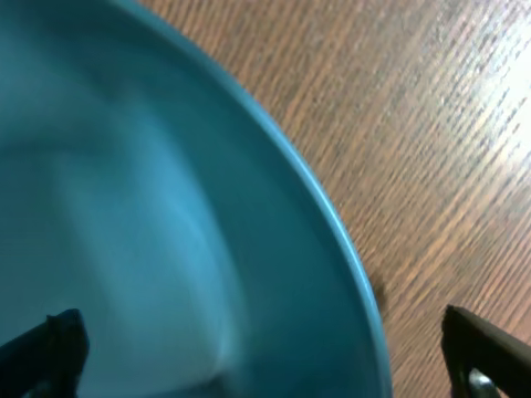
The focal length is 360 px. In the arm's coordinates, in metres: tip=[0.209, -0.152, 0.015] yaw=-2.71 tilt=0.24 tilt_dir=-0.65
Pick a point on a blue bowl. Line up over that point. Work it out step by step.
Blue bowl: at (115, 195)
Where the gripper would land: (265, 282)
Error right in the image ≈ -0.050 m
Error up in the image ≈ 0.030 m
Image right, in the arm's axes = (cos(yaw), sin(yaw)) = (cos(-2.71), sin(-2.71)) = (-0.908, -0.418)
Image up, in the arm's axes = (-sin(yaw), cos(yaw)) = (0.418, -0.908)
Move = error right × image right + error up × image up = -0.050 × (-0.908, -0.418) + 0.030 × (0.418, -0.908) = (0.058, -0.006) m
Target = tip + move = (0.209, -0.152) + (0.058, -0.006) = (0.267, -0.158) m
Distance to move = √(0.058² + (-0.006)²) = 0.058 m
Lined up before moving (within 0.02 m)? 0.058 ≥ 0.02, so no
